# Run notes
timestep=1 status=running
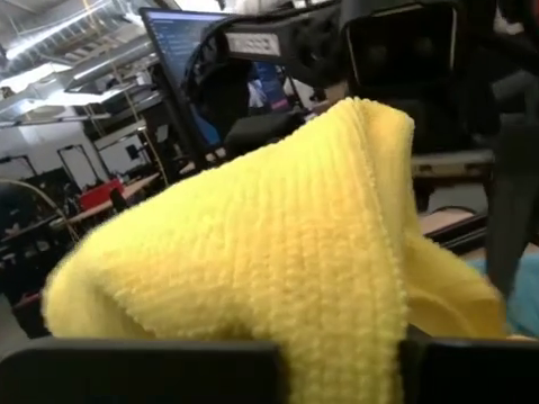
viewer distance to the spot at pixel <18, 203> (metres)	3.8
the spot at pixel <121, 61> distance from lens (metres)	5.2
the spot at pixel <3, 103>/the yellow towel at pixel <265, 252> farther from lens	spot at pixel <3, 103>
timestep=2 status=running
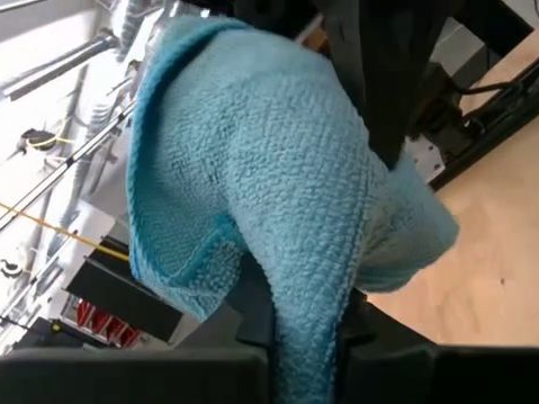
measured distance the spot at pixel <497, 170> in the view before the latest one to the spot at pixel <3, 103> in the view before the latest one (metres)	5.9
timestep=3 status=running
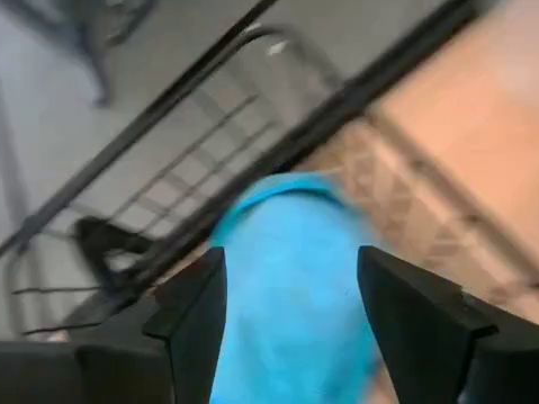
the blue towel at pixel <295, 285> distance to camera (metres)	0.2
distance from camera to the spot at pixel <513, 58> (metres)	0.3
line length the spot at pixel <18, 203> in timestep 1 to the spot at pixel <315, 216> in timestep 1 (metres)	4.6
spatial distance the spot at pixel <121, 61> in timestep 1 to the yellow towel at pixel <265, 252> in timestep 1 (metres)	6.0
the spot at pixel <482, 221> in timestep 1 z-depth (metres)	0.6
